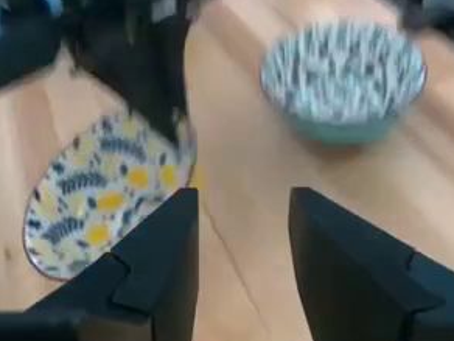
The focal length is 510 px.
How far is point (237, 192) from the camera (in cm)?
38.1
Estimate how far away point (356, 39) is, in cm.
41.8
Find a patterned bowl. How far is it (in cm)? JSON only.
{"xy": [344, 69], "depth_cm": 42.8}
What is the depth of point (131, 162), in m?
0.36
